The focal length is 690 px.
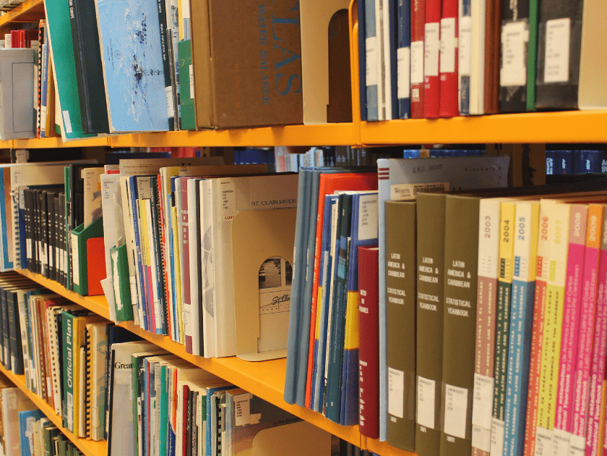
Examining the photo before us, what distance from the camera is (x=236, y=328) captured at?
1209mm

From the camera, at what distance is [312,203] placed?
0.92m

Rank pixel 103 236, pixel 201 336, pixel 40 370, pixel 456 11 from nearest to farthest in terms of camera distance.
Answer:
pixel 456 11 → pixel 201 336 → pixel 103 236 → pixel 40 370

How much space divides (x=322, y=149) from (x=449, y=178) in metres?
1.57

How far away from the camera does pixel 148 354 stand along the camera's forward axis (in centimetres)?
148

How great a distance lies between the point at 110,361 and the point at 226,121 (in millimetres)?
777

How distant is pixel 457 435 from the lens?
755mm

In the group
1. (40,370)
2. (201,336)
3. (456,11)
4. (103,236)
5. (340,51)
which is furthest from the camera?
(40,370)

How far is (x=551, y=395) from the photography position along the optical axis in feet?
2.18

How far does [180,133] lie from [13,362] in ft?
4.62

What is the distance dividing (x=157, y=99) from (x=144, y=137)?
0.13 meters

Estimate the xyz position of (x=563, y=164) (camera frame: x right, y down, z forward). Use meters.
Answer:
(0.58, -0.14, 1.58)

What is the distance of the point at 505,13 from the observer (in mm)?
676

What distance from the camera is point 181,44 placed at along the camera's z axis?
43.6 inches

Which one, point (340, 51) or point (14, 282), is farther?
point (14, 282)

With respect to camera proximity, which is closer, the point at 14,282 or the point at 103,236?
the point at 103,236

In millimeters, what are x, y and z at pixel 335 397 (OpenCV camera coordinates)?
(42, 224, 921)

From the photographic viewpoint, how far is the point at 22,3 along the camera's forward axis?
1891 millimetres

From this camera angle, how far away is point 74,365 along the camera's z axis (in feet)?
5.83

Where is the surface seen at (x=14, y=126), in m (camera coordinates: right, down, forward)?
(-0.88, -0.31, 2.06)

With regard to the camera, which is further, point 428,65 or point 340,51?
point 340,51

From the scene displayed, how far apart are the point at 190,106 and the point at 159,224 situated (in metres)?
0.27

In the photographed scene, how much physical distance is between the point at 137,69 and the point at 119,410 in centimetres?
77
